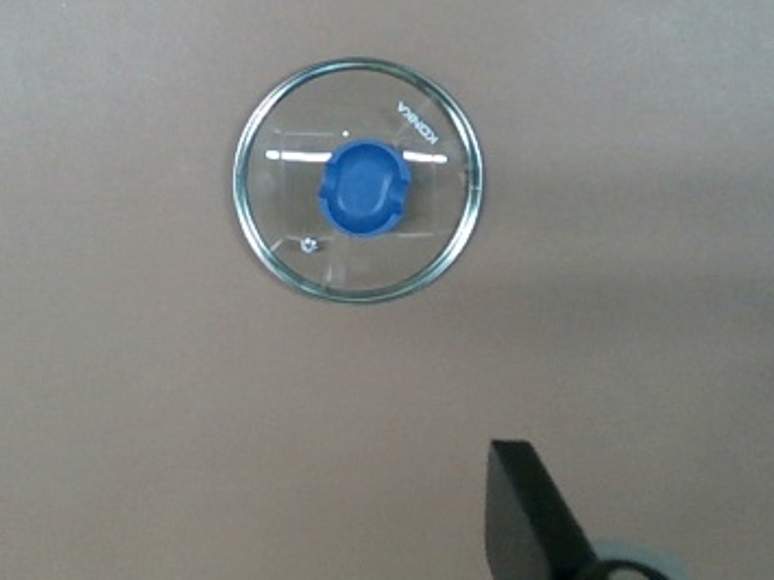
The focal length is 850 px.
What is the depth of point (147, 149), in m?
0.589
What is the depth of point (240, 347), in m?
0.599
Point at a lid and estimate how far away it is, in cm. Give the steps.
Pixel: (360, 171)
Edges: (234, 180), (480, 180)
Apparent size = 480 − 234 = 246 px
Physical size ≈ 17.2 cm
Depth = focal length × physical size / apparent size = 850 × 17.2 / 246 = 59.4 cm
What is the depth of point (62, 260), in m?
0.594
